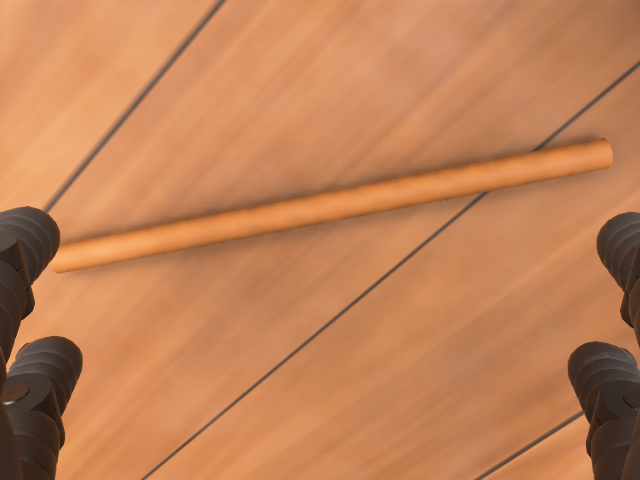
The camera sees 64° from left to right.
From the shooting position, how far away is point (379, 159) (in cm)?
20.1

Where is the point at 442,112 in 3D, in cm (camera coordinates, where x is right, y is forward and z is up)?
(4.6, 19.3, 4.8)

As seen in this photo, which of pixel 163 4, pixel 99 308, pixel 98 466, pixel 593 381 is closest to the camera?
pixel 593 381

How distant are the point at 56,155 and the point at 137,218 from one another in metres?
0.039

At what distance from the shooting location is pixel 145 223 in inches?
8.41

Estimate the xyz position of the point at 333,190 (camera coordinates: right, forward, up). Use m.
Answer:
(0.005, 0.206, 0.020)

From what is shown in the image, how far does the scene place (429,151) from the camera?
199mm

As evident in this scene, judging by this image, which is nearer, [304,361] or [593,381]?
[593,381]

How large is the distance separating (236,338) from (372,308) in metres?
0.063

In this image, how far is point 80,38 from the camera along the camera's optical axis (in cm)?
18.6

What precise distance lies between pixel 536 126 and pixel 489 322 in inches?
3.41

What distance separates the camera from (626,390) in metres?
0.119

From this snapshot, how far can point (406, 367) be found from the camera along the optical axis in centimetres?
23.9

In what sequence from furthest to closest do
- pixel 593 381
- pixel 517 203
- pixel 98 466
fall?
1. pixel 98 466
2. pixel 517 203
3. pixel 593 381

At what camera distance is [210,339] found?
0.235 meters

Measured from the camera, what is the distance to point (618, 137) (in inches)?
7.71

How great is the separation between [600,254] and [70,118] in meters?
0.185

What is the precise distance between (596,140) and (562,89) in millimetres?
23

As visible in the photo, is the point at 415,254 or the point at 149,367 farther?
the point at 149,367

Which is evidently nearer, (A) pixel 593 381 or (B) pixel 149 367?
(A) pixel 593 381

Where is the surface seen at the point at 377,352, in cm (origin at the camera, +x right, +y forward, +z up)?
(2.6, 23.6, -5.1)

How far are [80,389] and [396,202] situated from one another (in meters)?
0.176

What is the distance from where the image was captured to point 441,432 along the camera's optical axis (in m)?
0.254
